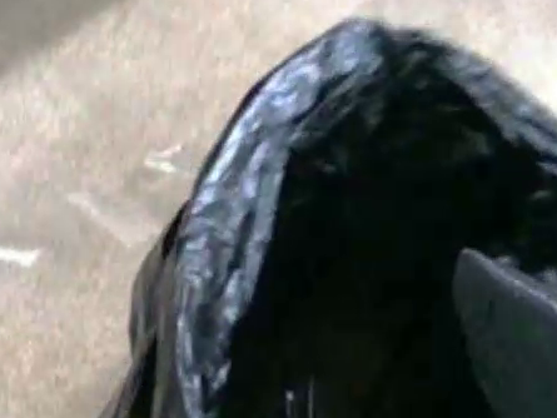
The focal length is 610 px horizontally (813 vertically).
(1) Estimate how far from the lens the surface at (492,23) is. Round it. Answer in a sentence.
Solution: Seen from the camera, the surface at (492,23) lies at a depth of 34 inches.
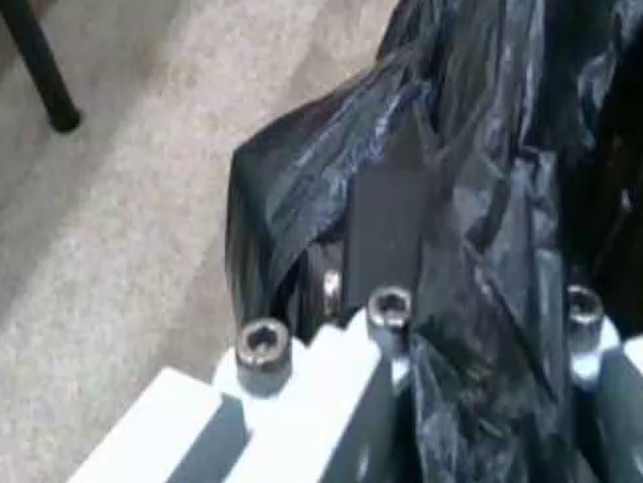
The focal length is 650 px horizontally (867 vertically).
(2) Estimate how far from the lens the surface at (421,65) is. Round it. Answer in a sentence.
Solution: Seen from the camera, the surface at (421,65) lies at a depth of 6 inches.
